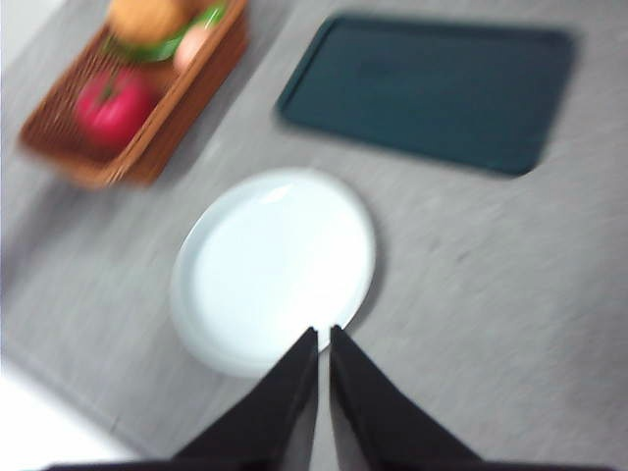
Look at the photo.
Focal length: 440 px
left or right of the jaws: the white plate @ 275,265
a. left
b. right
a
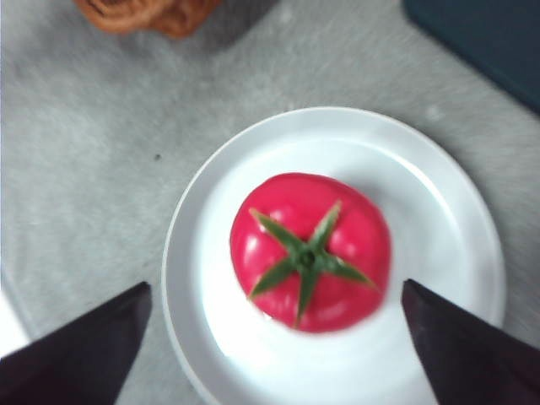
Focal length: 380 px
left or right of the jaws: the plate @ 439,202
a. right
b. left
a
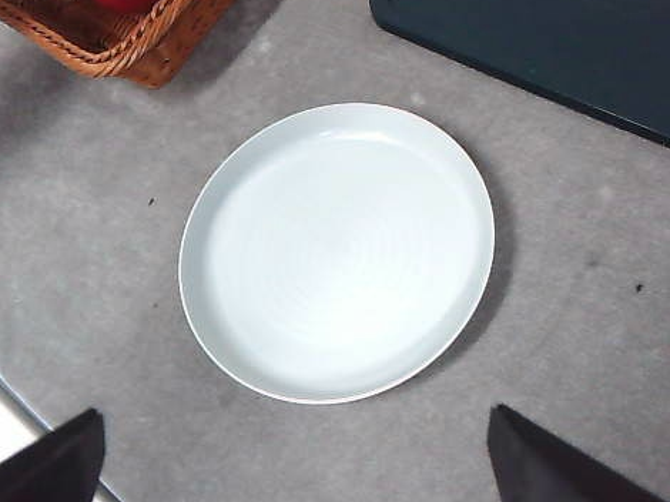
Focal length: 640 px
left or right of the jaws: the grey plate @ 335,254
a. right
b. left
a
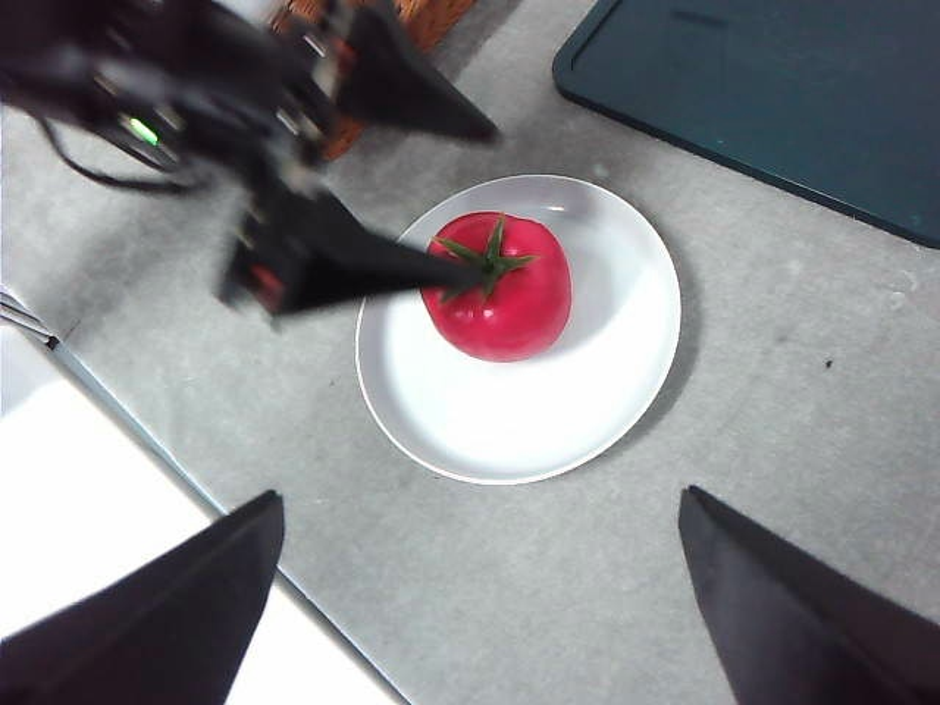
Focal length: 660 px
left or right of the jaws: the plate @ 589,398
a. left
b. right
b
